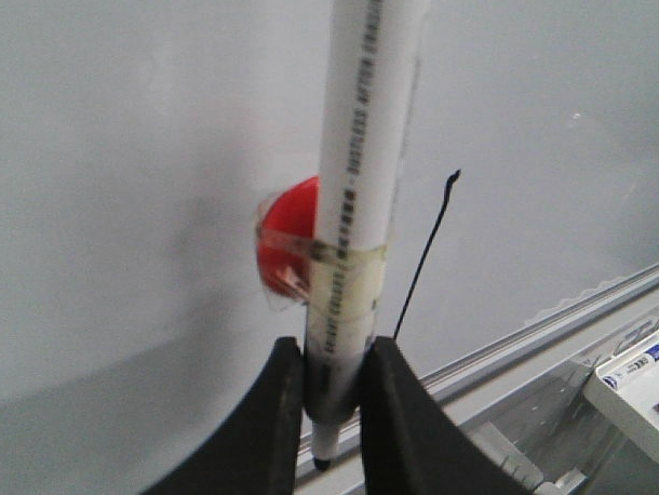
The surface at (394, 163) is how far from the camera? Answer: approximately 85 mm
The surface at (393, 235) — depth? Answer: approximately 176 mm
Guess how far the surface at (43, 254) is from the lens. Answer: approximately 111 mm
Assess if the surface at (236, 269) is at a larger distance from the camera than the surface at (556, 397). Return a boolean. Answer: false
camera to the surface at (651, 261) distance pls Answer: approximately 381 mm
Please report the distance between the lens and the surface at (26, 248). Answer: approximately 108 mm
